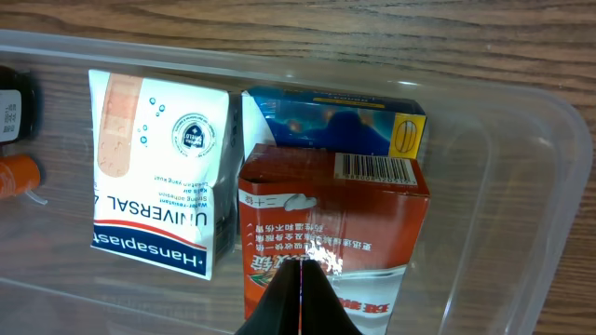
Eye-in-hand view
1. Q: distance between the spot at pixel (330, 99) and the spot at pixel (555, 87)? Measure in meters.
0.123 meters
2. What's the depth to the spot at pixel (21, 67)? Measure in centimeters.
20.9 centimeters
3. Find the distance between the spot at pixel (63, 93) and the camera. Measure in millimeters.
208 millimeters
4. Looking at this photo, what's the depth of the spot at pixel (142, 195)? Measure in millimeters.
159 millimeters
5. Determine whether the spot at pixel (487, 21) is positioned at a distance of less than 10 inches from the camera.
Yes
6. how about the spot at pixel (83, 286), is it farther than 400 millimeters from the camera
No
